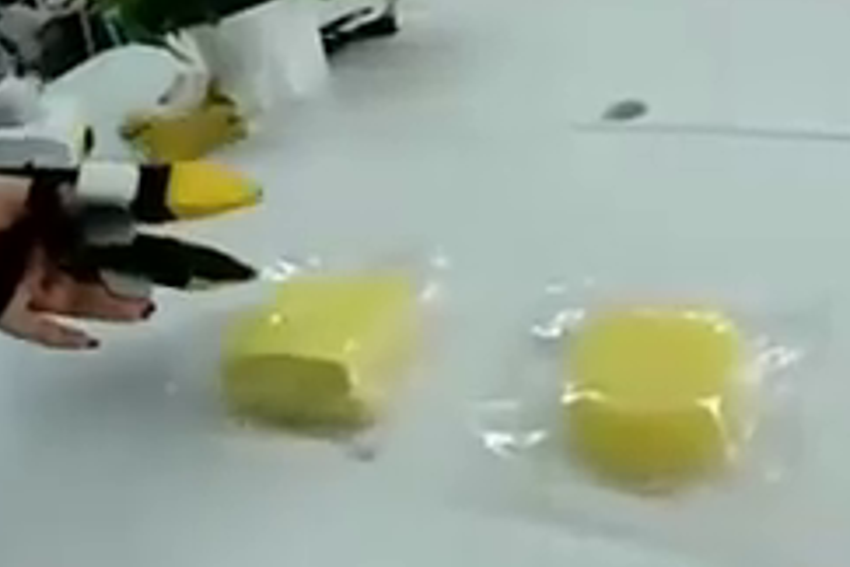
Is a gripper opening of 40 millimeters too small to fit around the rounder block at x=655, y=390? Yes
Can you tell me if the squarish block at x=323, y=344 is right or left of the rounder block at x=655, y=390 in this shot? left
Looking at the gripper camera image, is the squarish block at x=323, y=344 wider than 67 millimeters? Yes
